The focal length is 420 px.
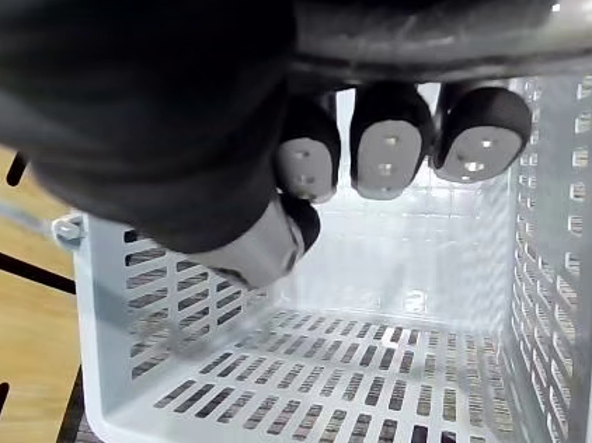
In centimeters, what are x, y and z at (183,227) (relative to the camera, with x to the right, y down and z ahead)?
(-2.0, 0.1, 7.7)

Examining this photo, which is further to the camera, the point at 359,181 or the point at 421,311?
the point at 421,311

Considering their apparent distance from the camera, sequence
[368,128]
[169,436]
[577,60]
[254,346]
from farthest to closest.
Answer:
[254,346] > [169,436] > [368,128] > [577,60]

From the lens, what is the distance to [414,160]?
0.305 ft

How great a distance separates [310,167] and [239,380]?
0.249 metres

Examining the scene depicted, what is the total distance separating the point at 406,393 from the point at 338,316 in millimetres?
122

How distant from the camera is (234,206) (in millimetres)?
77

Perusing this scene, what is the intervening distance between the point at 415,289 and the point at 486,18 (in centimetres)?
35.1

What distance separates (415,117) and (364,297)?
336 mm

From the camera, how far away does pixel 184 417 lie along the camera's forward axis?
0.866 feet

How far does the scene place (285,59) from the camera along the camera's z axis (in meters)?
0.062

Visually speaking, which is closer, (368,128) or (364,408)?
(368,128)

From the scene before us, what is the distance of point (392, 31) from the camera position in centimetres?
6.3

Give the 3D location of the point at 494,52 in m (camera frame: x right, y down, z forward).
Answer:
(0.029, -0.025, 0.061)

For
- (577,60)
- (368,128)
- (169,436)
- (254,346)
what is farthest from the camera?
(254,346)

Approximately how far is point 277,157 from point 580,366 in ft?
0.564

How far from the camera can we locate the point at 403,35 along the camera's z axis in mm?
63

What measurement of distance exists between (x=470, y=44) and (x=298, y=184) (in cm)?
5.0

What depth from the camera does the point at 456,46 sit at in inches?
2.43

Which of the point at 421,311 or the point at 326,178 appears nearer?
the point at 326,178

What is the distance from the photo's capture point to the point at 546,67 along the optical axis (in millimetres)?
61

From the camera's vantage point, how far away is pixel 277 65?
0.197 ft

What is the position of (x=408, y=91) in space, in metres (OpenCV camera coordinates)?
(0.022, -0.026, 0.082)
